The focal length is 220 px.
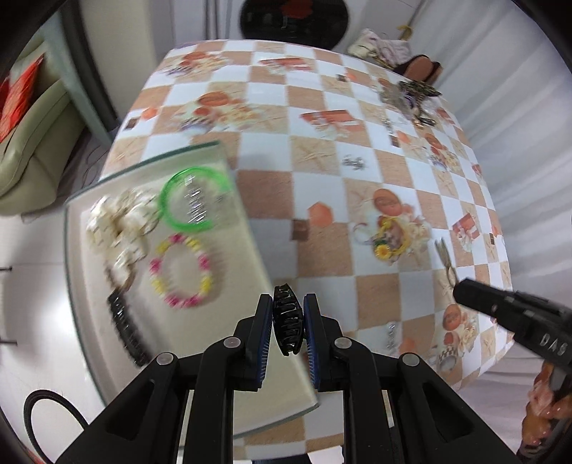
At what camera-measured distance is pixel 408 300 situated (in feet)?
0.815

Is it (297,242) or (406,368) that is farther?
(297,242)

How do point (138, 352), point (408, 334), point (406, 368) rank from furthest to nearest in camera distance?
point (408, 334) → point (138, 352) → point (406, 368)

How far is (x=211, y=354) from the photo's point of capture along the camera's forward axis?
7.1 centimetres

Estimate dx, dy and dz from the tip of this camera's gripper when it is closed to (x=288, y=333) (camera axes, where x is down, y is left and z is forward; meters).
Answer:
(0.013, 0.000, -0.021)

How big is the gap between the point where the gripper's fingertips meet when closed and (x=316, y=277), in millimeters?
107

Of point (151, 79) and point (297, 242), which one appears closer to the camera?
point (297, 242)

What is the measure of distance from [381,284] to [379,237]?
0.192 ft

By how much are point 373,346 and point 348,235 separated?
0.137m

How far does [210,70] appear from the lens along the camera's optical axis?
0.291 m

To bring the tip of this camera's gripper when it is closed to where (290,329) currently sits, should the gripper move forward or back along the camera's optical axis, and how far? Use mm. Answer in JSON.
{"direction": "back", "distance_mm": 20}

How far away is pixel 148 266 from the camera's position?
0.634ft

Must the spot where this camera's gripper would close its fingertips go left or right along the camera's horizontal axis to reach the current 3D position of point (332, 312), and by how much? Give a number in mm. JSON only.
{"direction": "right", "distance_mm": 47}

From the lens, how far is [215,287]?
0.205m

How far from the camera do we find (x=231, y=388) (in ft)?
0.212

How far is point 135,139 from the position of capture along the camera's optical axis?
0.233m

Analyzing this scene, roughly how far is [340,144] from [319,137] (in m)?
0.032

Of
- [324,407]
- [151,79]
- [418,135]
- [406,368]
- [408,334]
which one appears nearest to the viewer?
[406,368]

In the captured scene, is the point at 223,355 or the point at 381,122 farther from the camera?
the point at 381,122

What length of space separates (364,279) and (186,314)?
19.6cm

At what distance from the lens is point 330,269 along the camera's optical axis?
23.9cm

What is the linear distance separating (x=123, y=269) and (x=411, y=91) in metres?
0.636

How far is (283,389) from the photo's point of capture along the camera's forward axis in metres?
0.190

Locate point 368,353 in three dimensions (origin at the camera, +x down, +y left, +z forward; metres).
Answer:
(0.041, -0.030, 0.071)

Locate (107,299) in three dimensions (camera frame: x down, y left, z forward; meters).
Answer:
(0.060, 0.196, 0.172)

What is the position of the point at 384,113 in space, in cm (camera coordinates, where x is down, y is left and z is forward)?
(-25.1, -18.4, 34.2)

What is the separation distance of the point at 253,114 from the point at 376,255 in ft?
0.847
